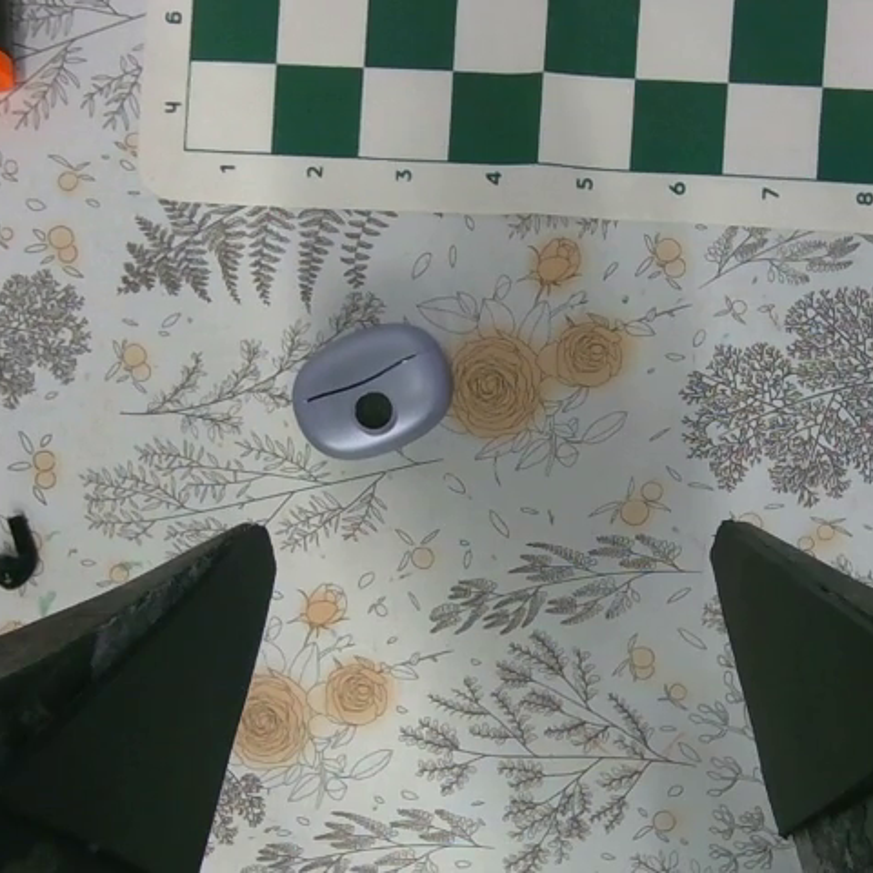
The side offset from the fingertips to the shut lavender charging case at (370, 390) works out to 5 cm to the left.
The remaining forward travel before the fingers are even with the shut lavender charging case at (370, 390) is 13 cm.
